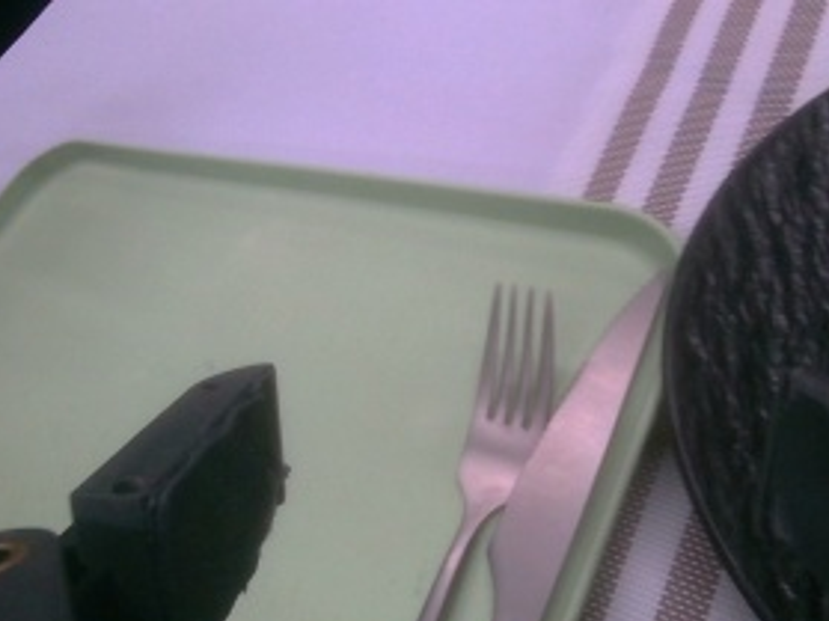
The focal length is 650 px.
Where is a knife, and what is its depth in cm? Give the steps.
Position in the image: (545, 509)
Edges: (520, 473), (587, 498)
Size in the image = √((587 - 520)² + (498 - 473)²) = 72 px
Actual size ≈ 2.0 cm
Distance from the camera = focal length × actual size / size in the image = 650 × 2.0 / 72 = 18.1 cm
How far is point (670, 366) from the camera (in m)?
0.163
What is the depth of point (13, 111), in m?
0.433
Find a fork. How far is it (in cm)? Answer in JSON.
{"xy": [518, 372], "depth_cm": 19.9}
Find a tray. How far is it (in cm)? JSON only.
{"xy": [150, 271], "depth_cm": 29.1}
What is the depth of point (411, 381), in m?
0.213
